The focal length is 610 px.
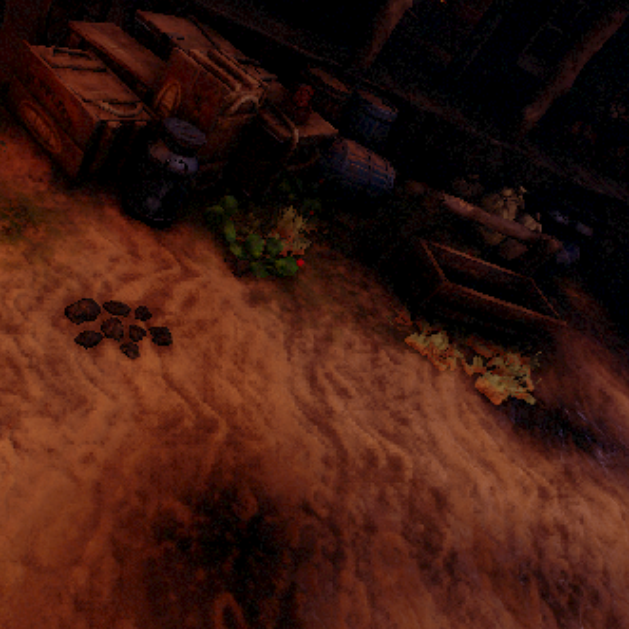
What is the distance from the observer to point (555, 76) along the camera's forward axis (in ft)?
26.3

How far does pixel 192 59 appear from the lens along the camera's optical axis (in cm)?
455

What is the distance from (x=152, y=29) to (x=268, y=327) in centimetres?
315

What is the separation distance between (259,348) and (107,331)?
1.15m

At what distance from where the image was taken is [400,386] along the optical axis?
4942mm

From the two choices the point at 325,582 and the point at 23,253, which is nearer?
the point at 325,582

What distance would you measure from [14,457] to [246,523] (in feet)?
4.06

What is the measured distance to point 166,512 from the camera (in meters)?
2.98

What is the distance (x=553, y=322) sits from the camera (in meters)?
6.20

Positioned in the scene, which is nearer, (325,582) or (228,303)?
(325,582)

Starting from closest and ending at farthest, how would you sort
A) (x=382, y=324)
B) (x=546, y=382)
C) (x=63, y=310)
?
(x=63, y=310) < (x=382, y=324) < (x=546, y=382)

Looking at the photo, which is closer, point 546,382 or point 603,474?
point 603,474

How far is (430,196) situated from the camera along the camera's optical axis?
5778 mm

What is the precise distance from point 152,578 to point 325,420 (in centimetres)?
173

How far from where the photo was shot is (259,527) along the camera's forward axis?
3238mm

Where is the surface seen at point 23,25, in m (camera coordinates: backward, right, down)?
(-5.98, -3.10, -3.08)

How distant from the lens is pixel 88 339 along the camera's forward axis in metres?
3.39

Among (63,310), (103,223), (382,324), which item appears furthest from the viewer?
(382,324)

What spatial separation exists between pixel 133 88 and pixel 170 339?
248cm

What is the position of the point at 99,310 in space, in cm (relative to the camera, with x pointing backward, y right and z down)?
(-365, -137, -2)

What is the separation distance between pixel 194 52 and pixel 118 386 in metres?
2.81

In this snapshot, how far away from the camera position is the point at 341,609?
3.17 metres

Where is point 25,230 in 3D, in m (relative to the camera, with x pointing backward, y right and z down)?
(-3.80, -1.95, -0.56)
